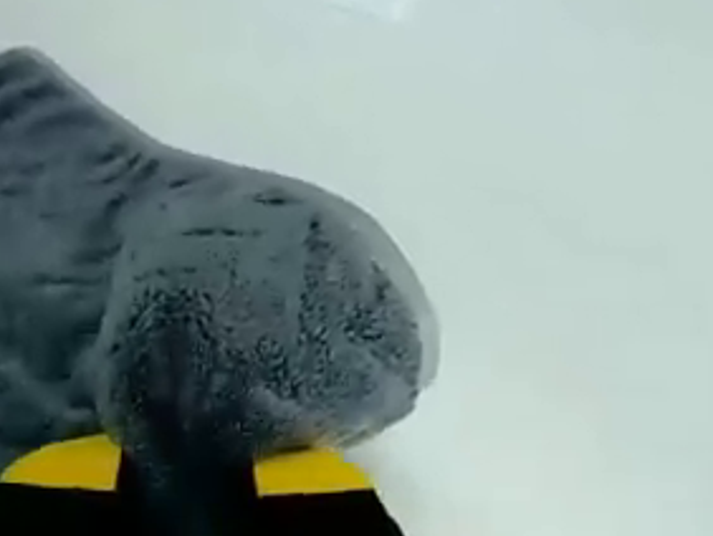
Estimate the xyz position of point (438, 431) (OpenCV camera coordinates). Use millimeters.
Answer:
(32, 58, 185)

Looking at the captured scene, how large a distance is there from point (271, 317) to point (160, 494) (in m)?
0.042

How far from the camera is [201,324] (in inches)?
3.94

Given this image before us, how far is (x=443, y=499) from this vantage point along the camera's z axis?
171 millimetres

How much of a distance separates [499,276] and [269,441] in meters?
0.146

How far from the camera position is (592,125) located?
0.872ft

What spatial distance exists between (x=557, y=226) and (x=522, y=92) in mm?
91

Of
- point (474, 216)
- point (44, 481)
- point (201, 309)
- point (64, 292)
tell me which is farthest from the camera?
point (474, 216)

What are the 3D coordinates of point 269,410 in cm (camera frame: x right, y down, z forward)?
(-1.6, 2.8, 10.0)

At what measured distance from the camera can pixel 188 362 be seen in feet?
0.322

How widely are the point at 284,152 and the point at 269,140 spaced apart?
1.3 cm

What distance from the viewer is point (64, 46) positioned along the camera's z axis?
33.5cm

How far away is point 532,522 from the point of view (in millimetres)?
164

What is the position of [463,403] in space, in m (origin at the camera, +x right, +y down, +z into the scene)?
(0.042, 0.050, 0.190)

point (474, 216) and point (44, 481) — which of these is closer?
point (44, 481)

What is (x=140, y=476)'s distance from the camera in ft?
0.307

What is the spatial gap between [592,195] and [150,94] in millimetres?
259

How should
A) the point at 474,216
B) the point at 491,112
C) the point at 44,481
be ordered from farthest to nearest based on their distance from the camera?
the point at 491,112, the point at 474,216, the point at 44,481

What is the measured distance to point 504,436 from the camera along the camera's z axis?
0.599 feet

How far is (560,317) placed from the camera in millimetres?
210

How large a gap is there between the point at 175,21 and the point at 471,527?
1.184 ft

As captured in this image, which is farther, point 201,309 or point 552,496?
point 552,496

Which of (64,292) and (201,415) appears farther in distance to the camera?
(64,292)
